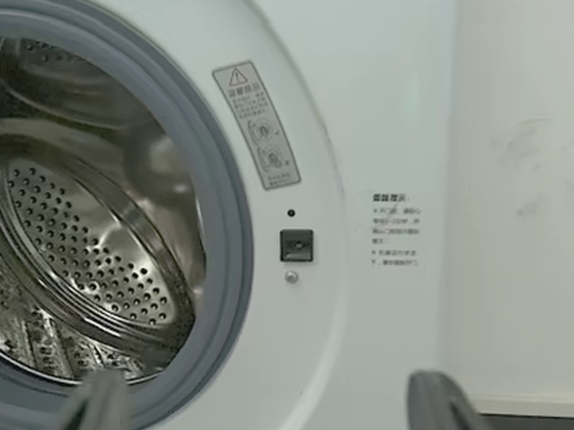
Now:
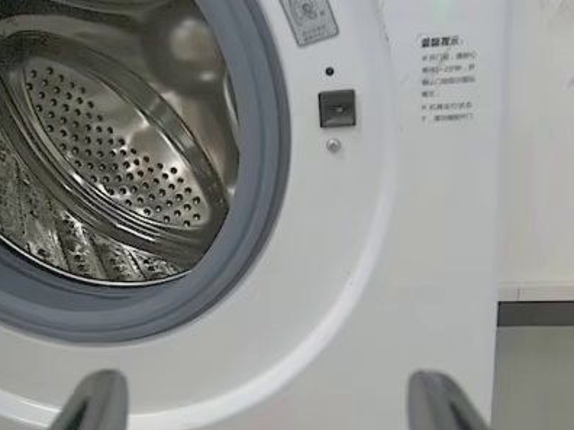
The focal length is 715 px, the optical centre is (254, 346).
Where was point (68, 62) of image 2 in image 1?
[50, 165]
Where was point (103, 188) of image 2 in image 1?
[74, 283]
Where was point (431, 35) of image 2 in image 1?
[381, 191]
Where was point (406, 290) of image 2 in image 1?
[354, 412]
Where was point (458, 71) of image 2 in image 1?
[405, 224]
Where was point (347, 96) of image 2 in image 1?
[305, 235]
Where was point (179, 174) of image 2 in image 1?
[148, 275]
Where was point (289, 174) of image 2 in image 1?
[250, 299]
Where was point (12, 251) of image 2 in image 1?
out of view
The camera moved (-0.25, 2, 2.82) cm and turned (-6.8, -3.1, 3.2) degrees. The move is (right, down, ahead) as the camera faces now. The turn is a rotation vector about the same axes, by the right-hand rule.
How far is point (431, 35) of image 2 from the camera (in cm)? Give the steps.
In image 1: (381, 191)
Lens distortion: small
With the camera's turn undone = (381, 191) rotated by (6.8, 3.1, -3.2) degrees = (415, 89)
Parallax in y = 89 - 35 = 54 px
Pixels from centre = 89 - 346 = -257 px
Depth = (focal length * move down - pixels from centre * move ahead) / parallax = (715 * 2 - (-257) * 2.82) / 54 = (1430 - (-724.74)) / 54 = 2154.74 / 54 = 39.9 cm
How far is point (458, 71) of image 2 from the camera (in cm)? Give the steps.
In image 1: (405, 224)
Lens distortion: small
With the camera's turn undone = (405, 224) rotated by (6.8, 3.1, -3.2) degrees = (441, 122)
Parallax in y = 122 - 71 = 51 px
Pixels from centre = 122 - 346 = -224 px
Depth = (focal length * move down - pixels from centre * move ahead) / parallax = (715 * 2 - (-224) * 2.82) / 51 = (1430 - (-631.68)) / 51 = 2061.68 / 51 = 40.4 cm
